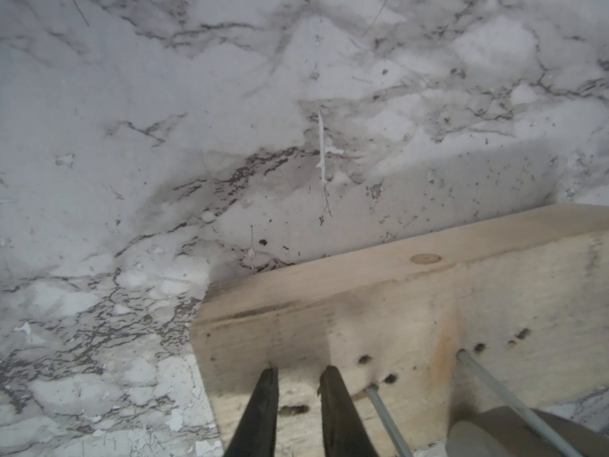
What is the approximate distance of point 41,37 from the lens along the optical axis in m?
0.10

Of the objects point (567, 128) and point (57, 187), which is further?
point (567, 128)

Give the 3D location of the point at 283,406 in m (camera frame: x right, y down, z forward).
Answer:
(-0.008, 0.062, 0.093)

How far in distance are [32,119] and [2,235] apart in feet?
0.16

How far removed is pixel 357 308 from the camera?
0.297 feet

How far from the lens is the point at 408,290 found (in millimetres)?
93

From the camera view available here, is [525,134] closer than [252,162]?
No

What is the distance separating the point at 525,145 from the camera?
14.2 centimetres

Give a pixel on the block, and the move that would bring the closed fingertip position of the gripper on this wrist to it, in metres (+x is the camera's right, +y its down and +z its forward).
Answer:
[419, 301], offset (0.045, -0.027, 0.000)

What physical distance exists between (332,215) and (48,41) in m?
0.13

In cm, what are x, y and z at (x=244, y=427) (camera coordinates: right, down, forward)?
(-1.6, 4.8, 6.5)

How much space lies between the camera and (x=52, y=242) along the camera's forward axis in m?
0.11

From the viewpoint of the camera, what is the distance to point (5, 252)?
0.11 meters

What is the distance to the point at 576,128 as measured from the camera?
0.14 metres

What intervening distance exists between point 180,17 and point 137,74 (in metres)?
0.03

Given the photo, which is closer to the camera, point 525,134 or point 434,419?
point 434,419

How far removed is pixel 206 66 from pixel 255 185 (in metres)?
0.05

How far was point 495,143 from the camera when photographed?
0.454 ft
